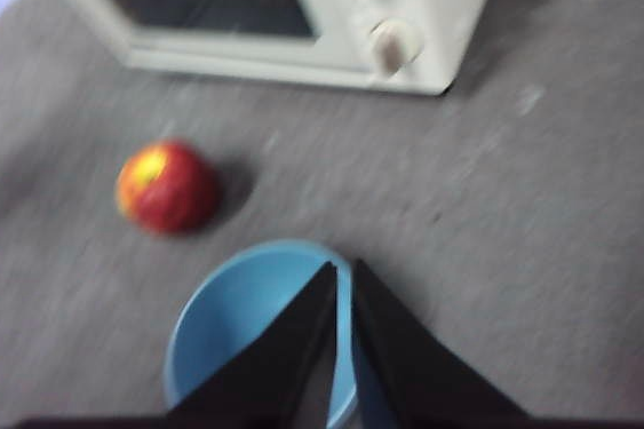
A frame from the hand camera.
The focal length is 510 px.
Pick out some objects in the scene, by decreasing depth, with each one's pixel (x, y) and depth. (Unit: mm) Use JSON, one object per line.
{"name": "red apple", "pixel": [166, 187], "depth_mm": 378}
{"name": "blue bowl", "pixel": [239, 300], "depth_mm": 337}

